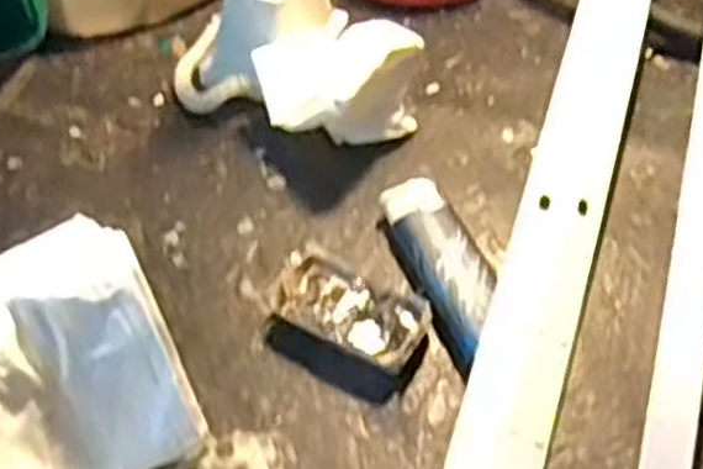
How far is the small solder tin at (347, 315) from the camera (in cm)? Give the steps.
Edges: (276, 287), (426, 337)
Physical span: about 5.1 cm
Span in pixels = sqrt((426 - 276)^2 + (337 - 287)^2) = 158 px
Focal length: about 980 px
Depth = focal length * physical span / span in pixels = 980 * 5.1 / 158 = 31.6 cm
